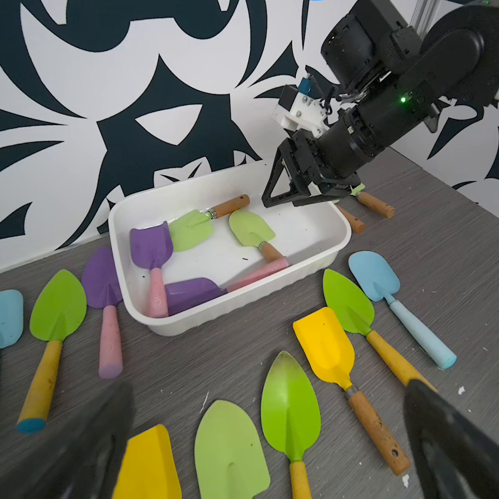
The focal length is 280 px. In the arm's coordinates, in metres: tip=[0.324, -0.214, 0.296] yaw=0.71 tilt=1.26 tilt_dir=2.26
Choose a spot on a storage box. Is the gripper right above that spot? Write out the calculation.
Storage box: pixel (243, 300)
Where the gripper would land: (251, 495)
Gap right in the picture ≈ -0.016 m
Gap up in the picture ≈ 0.192 m
Picture right, in the arm's axes = (cos(yaw), sin(yaw)) = (cos(0.71), sin(0.71)) = (0.758, 0.652)
Picture up, in the arm's axes = (-sin(yaw), cos(yaw)) = (-0.652, 0.758)
Move = gap right * picture right + gap up * picture up = -0.016 * (0.758, 0.652) + 0.192 * (-0.652, 0.758) = (-0.137, 0.135) m
Goal = tip + move = (0.324, -0.214) + (-0.137, 0.135) = (0.187, -0.079) m
Distance to move = sqrt((-0.137)^2 + 0.135^2) = 0.192 m
Lined up (within 0.02 m)? 0.192 >= 0.02, so no
